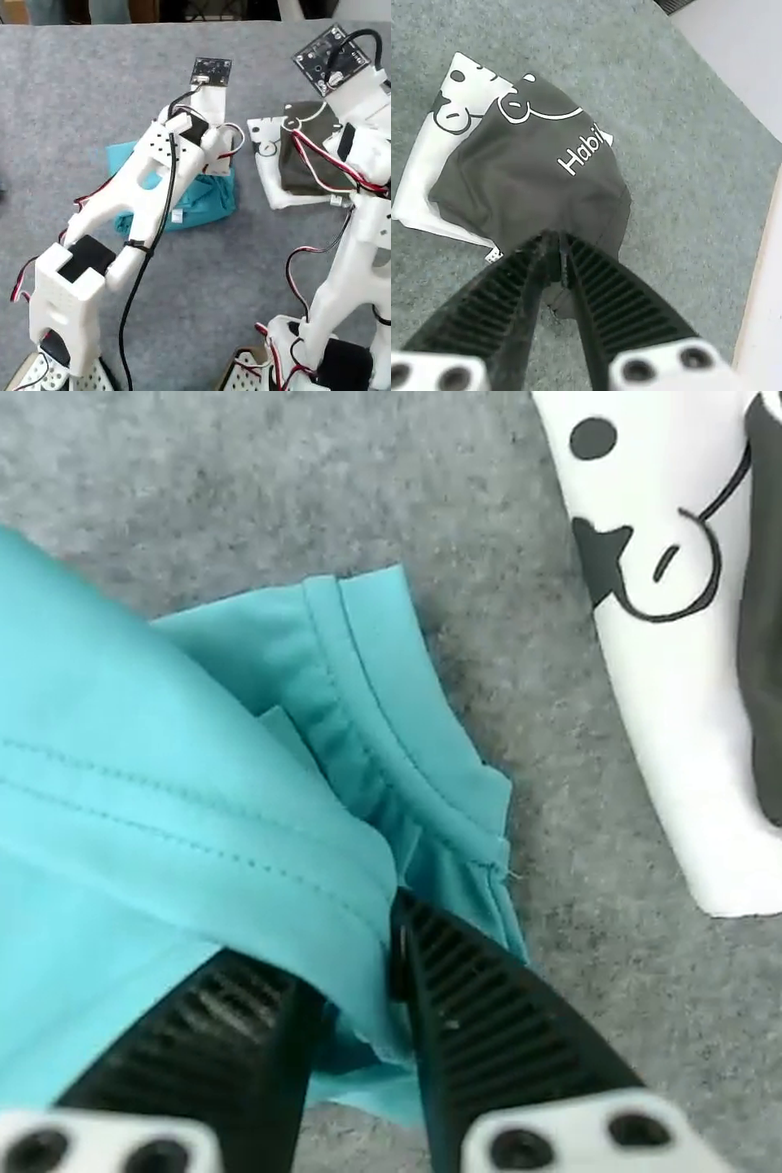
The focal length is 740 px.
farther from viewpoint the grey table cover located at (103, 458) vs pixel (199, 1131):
The grey table cover located at (103, 458).
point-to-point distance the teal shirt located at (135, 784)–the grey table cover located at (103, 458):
0.102 m.
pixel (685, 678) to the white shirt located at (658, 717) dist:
0.011 m.
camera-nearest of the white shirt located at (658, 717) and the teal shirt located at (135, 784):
The teal shirt.
